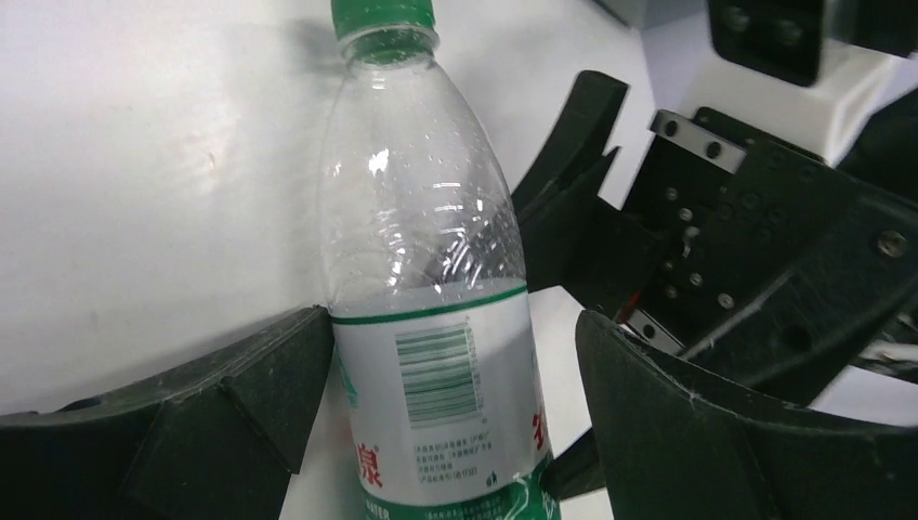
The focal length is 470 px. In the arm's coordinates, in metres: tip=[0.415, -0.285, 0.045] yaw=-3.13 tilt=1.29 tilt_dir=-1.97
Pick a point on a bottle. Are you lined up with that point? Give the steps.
Bottle: pixel (422, 246)
Where the gripper would land if it went straight down: (367, 322)
Gap right in the picture ~ -0.022 m, after correcting for the viewing angle (in raw pixels, the point is right of the landing spot)
Gap up in the picture ~ 0.017 m
Picture right, in the arm's axes = (cos(yaw), sin(yaw)) = (cos(-3.13), sin(-3.13)) = (-1.000, -0.012)
Picture up, in the arm's axes = (-sin(yaw), cos(yaw)) = (0.012, -1.000)
Move = gap right * picture right + gap up * picture up = -0.022 * (-1.000, -0.012) + 0.017 * (0.012, -1.000) = (0.022, -0.017) m
New position = tip + move = (0.415, -0.285) + (0.022, -0.017) = (0.437, -0.302) m
Distance to move = sqrt(0.022**2 + (-0.017)**2) = 0.028 m
Lined up (within 0.02 m)? 0.028 >= 0.02, so no
